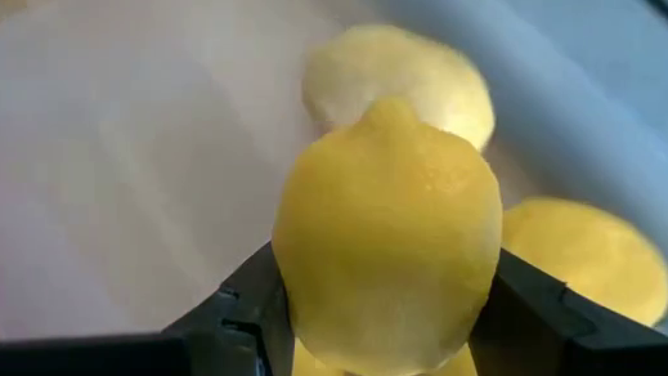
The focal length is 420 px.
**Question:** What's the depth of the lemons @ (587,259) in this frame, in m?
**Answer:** 0.144 m.

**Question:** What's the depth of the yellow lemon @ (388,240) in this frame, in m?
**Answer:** 0.073 m.

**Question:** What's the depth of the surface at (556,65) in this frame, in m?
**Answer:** 0.214 m.

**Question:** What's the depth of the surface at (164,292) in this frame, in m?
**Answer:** 0.178 m.

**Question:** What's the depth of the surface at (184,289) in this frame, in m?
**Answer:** 0.178 m.

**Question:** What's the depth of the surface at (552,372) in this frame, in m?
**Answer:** 0.063 m.

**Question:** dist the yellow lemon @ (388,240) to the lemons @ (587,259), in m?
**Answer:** 0.107 m.

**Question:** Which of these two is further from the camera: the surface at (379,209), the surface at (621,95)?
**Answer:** The surface at (621,95).

